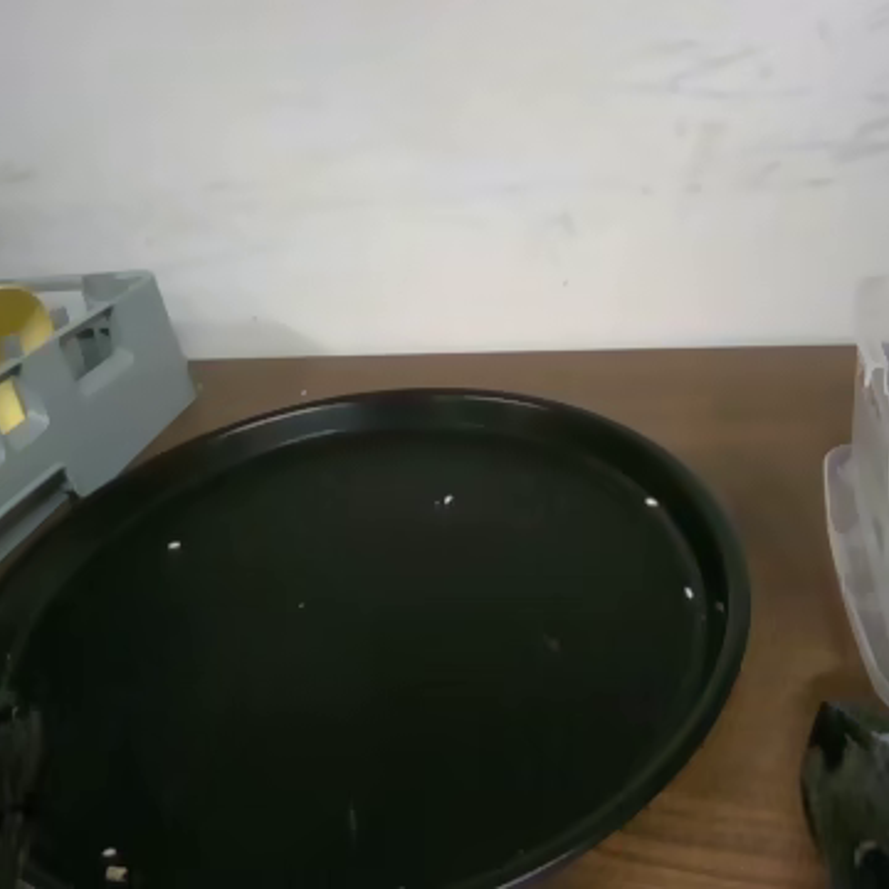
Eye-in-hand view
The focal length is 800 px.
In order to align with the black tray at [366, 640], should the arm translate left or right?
left
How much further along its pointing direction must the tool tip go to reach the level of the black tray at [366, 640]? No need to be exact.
about 22 centimeters
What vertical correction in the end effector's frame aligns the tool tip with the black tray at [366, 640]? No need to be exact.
16 centimeters down
